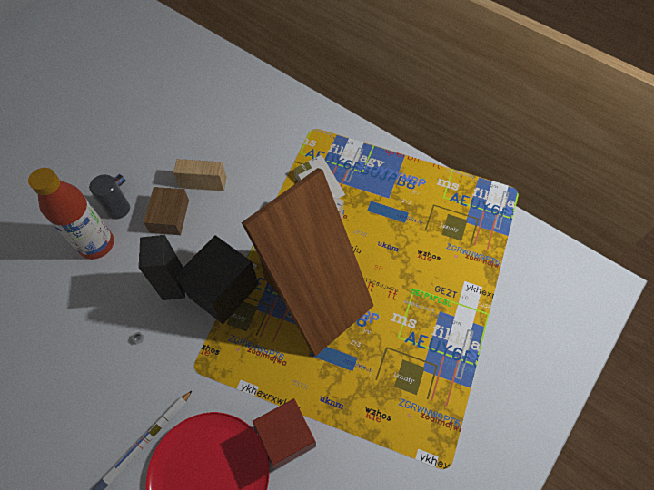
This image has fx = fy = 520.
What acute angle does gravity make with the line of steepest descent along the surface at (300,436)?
90°
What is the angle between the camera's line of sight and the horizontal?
63°
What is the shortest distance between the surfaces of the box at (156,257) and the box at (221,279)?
0.5cm
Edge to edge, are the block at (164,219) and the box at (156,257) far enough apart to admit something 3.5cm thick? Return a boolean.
true
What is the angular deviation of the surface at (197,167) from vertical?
90°
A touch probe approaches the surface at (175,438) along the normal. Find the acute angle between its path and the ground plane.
73°
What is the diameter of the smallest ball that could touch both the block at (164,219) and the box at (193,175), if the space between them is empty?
2.0cm
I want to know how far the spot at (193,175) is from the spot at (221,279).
19.5cm
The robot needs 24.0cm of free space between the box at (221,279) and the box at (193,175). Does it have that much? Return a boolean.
false
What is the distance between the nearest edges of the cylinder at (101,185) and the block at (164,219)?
3.8cm
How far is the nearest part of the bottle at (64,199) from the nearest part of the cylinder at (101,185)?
1.7cm
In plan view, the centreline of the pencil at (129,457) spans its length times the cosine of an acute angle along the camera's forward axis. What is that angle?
40°
